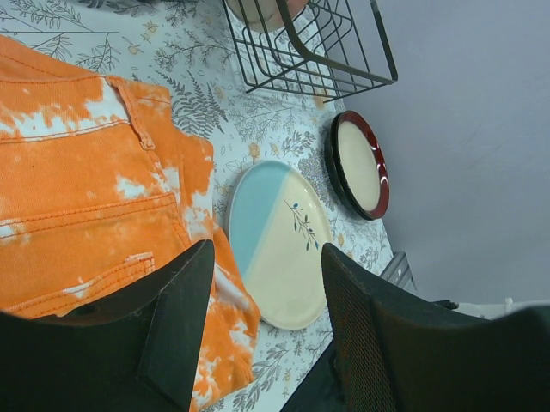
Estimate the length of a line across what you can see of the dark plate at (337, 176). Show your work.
Actual span ≈ 19.3 cm
Edge pixels: (342, 113), (369, 219)
Span in pixels = √((369 - 342)² + (219 - 113)²) = 109 px
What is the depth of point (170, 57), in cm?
35.1
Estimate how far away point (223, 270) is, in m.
0.318
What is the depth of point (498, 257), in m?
0.642
